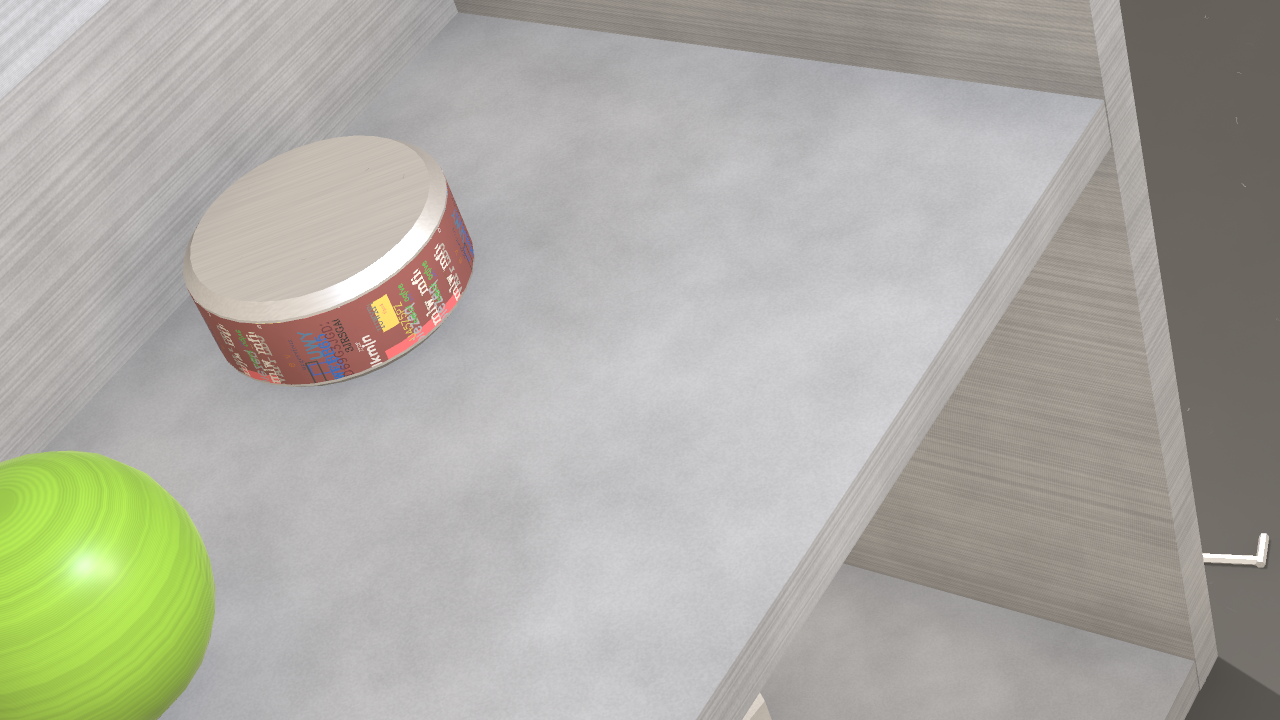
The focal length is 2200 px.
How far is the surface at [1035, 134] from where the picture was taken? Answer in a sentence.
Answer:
The z-distance from the camera to the surface at [1035, 134] is 65.9 centimetres.
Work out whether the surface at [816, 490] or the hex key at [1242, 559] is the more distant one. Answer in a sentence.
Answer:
Of the two, the surface at [816, 490] and the hex key at [1242, 559], the farther is the hex key at [1242, 559].
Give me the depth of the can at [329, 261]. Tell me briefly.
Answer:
The depth of the can at [329, 261] is 64.8 centimetres.
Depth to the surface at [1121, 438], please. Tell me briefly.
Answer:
The surface at [1121, 438] is at a depth of 76.7 centimetres.
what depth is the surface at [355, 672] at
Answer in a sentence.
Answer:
The estimated depth of the surface at [355, 672] from the camera is 57.3 centimetres.
